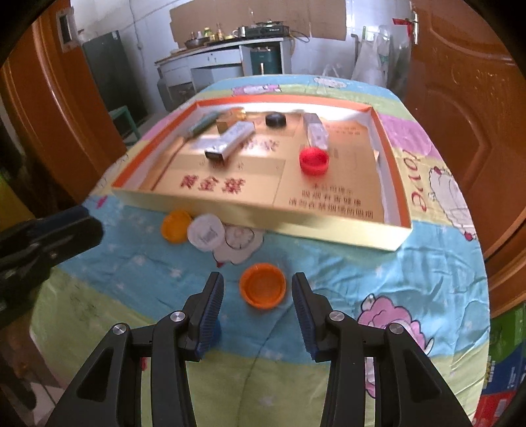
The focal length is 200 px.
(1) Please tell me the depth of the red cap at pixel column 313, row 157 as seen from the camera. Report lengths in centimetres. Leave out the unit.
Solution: 19.7
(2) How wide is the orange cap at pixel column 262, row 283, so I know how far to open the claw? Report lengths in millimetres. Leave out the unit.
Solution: 31
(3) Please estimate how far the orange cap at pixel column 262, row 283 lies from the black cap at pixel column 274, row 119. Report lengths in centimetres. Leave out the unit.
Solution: 22.5
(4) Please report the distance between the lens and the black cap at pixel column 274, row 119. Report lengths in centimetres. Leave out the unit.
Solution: 25.7
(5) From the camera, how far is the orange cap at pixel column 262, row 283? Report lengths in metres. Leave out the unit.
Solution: 0.137
